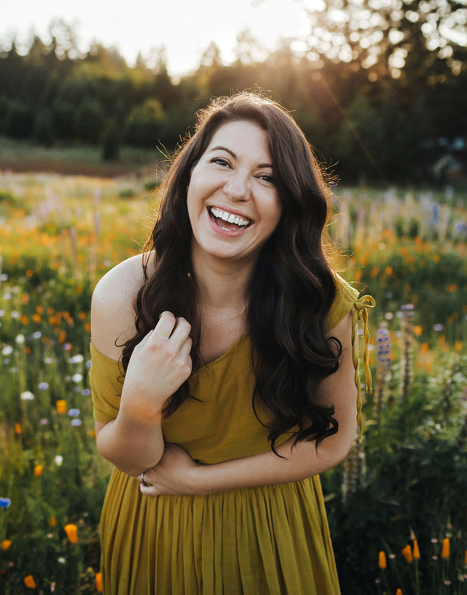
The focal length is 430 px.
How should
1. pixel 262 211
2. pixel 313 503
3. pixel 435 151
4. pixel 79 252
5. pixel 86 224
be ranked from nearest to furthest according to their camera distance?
pixel 262 211
pixel 313 503
pixel 79 252
pixel 86 224
pixel 435 151

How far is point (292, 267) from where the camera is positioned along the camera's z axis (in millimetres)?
1531

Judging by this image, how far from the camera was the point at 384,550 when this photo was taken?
209 centimetres

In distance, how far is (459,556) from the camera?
78.3 inches

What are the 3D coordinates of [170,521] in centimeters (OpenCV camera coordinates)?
(-23, 82, 156)

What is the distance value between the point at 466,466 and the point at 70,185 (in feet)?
48.1

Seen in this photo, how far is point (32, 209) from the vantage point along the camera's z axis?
934 centimetres

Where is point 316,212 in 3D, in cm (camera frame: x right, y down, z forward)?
(30, -31, 154)

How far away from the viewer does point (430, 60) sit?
33.6 meters

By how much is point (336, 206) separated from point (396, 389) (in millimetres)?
1695

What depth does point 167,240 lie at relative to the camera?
1580 millimetres

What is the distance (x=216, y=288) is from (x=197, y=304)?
9 centimetres

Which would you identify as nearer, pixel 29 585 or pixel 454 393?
pixel 29 585

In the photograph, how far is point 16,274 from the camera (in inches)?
203

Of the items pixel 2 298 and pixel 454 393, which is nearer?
pixel 454 393

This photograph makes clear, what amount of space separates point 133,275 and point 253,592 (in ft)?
3.90

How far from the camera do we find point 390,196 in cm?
884

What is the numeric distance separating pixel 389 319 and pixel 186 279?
335cm

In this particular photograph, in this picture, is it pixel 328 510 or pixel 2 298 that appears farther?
pixel 2 298

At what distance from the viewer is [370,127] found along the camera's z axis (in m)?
28.9

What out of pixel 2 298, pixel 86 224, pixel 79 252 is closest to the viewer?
pixel 2 298

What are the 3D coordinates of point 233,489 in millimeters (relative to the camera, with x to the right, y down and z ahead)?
(0, 696, 1543)

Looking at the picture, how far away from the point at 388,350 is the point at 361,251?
13.7ft
